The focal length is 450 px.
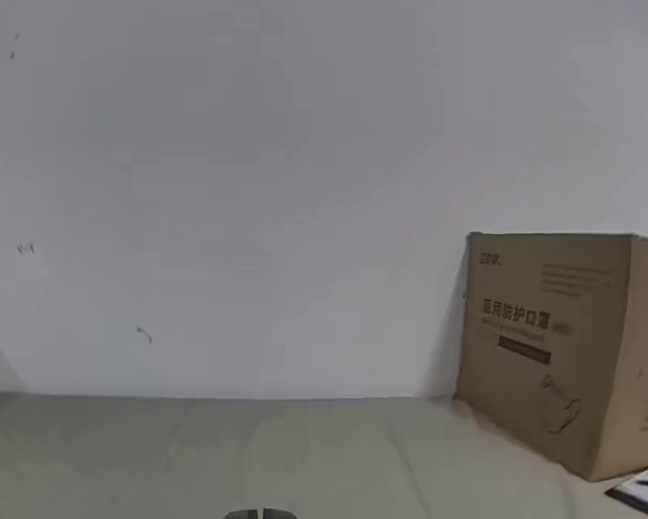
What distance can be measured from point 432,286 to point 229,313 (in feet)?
1.953

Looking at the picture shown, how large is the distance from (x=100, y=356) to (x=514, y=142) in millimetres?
1407

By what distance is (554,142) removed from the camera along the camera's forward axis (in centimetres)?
143.8

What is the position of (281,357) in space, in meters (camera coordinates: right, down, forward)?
(-0.115, 0.266, 1.212)

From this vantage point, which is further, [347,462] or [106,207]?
[106,207]

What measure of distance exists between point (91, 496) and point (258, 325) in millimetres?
671

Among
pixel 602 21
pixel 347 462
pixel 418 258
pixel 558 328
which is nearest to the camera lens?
pixel 347 462

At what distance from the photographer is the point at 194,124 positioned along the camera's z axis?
113.5 cm

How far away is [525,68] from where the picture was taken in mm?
1402

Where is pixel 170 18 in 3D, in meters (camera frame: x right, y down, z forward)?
(-0.396, -0.680, 1.106)

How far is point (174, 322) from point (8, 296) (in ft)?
1.548

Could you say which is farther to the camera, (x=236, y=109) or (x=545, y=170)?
(x=545, y=170)

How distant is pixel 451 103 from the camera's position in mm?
1328

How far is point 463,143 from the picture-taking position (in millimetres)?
1341

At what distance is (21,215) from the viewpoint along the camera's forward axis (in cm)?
101.8

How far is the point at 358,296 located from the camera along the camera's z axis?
4.156 feet

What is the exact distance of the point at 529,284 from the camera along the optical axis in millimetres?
1063

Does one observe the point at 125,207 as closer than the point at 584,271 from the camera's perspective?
No

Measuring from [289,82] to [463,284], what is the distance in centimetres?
77.5

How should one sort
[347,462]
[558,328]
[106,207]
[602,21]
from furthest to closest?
[602,21] > [106,207] > [558,328] > [347,462]

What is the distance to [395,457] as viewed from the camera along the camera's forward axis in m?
0.855

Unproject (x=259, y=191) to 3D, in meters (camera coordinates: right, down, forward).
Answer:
(-0.167, -0.182, 1.186)

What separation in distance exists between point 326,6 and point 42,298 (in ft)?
3.748
